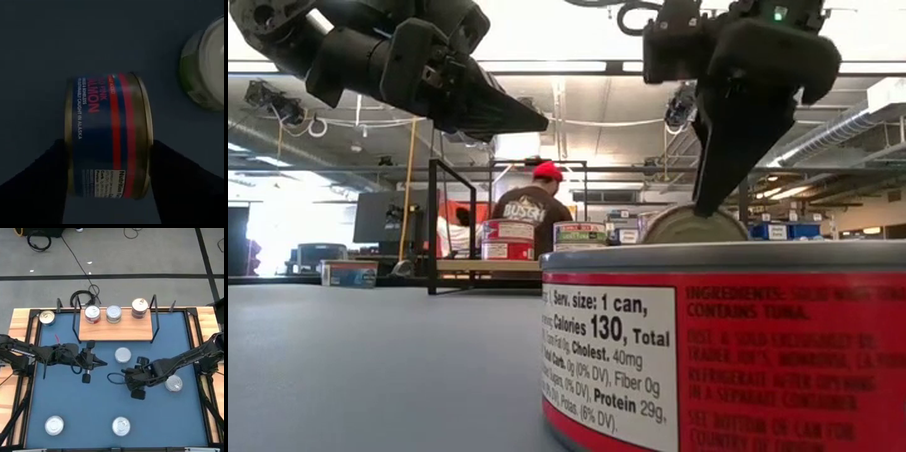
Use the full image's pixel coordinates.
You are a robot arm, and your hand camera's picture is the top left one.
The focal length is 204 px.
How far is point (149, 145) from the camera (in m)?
0.10
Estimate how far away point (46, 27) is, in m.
0.18
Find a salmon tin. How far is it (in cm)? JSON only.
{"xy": [106, 134], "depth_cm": 9.4}
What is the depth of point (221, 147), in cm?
19.7
